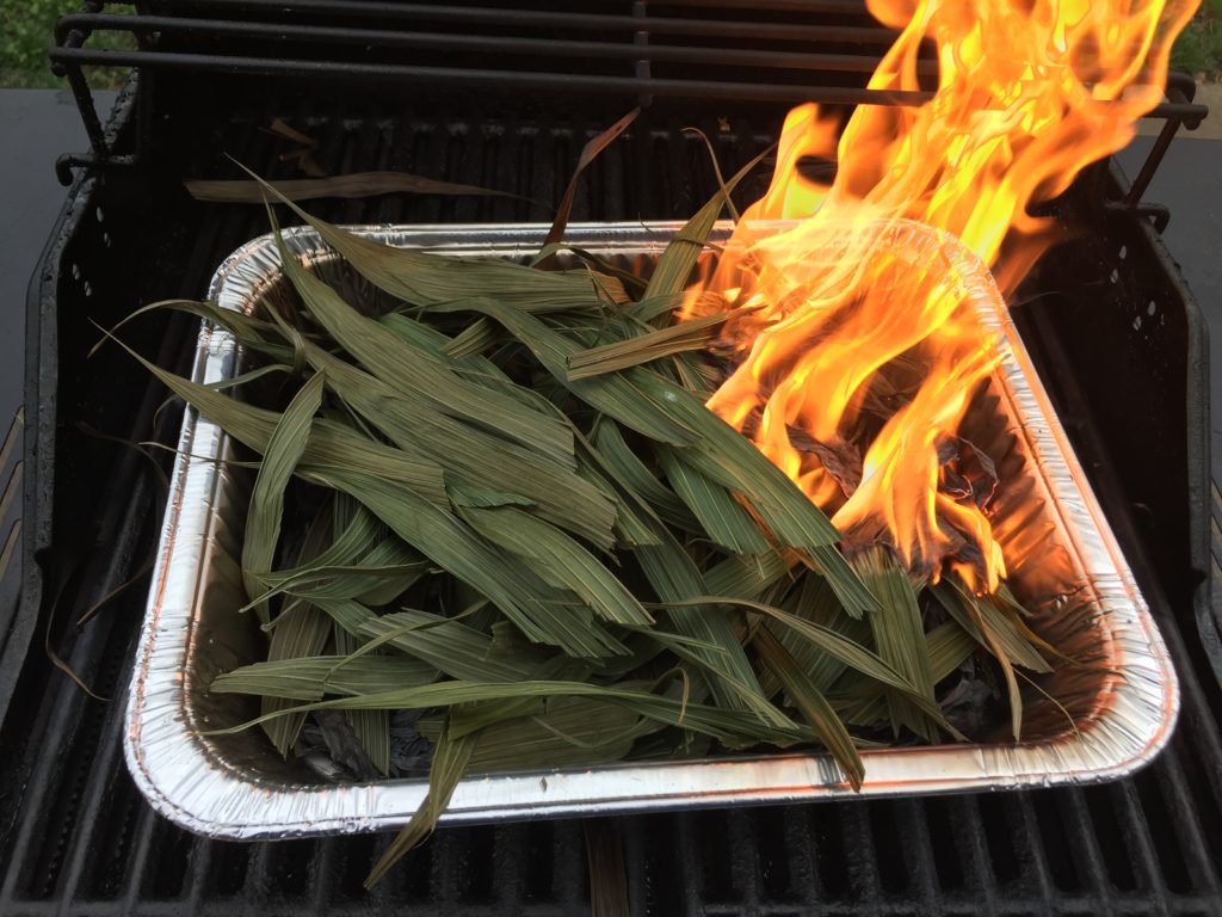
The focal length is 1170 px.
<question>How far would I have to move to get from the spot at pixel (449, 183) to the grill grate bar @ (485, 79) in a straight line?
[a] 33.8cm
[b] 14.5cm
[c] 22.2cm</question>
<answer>[b] 14.5cm</answer>
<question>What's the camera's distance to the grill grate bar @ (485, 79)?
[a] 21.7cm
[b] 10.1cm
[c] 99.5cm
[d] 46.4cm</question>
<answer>[d] 46.4cm</answer>
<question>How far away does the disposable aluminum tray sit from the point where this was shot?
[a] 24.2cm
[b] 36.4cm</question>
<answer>[b] 36.4cm</answer>
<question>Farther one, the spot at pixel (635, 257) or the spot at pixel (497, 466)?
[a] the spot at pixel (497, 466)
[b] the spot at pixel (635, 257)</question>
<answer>[b] the spot at pixel (635, 257)</answer>
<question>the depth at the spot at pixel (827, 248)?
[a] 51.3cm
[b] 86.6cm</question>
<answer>[a] 51.3cm</answer>
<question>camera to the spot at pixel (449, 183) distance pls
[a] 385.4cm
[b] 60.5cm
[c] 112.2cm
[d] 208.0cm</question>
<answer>[b] 60.5cm</answer>
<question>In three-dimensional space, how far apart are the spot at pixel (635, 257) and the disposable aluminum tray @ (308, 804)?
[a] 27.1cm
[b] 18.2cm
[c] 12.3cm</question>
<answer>[a] 27.1cm</answer>
